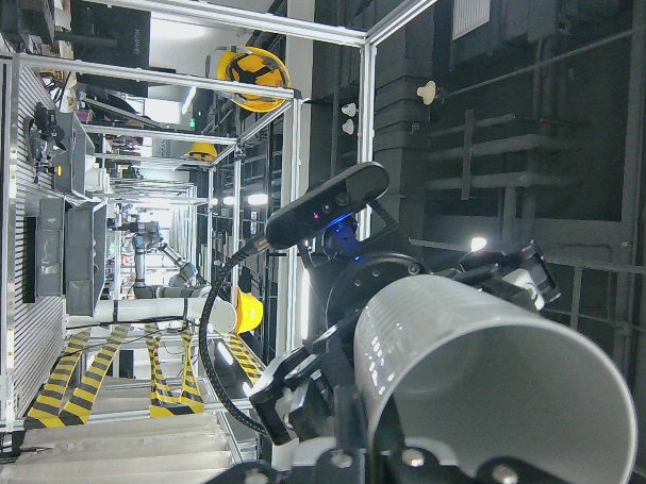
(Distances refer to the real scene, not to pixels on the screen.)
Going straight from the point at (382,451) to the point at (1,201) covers 167 cm.
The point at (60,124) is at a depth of 200 cm.
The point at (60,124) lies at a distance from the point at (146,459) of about 172 cm.
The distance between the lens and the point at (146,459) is 259 cm.
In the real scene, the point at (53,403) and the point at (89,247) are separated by 54 cm, point to point.
